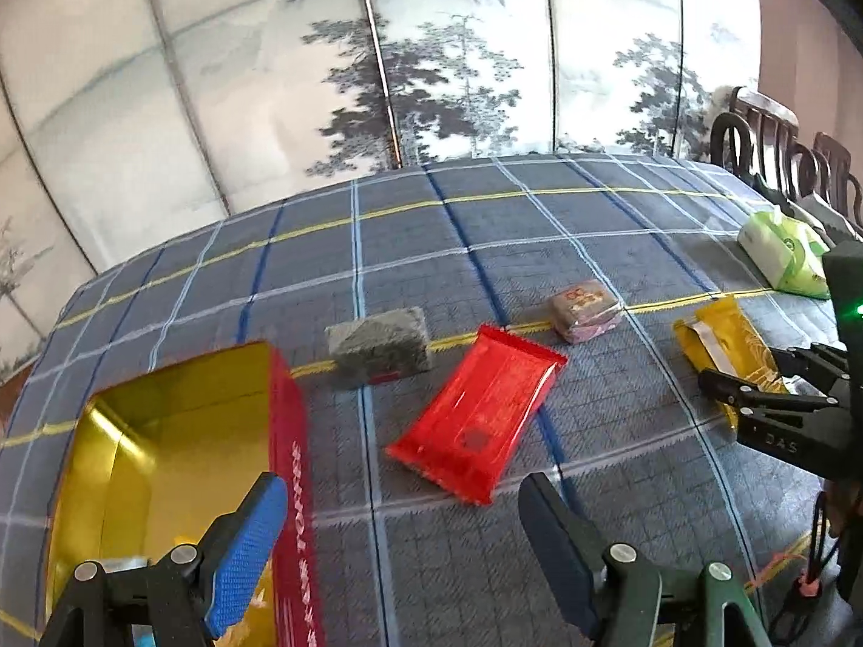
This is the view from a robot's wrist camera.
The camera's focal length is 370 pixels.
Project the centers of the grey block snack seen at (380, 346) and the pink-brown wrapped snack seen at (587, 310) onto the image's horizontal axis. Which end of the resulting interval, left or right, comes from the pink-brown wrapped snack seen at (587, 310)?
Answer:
right
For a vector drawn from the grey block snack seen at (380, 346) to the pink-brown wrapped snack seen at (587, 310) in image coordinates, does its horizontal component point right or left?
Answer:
right
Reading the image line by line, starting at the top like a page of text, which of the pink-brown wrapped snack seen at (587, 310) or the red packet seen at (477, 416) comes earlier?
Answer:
the pink-brown wrapped snack
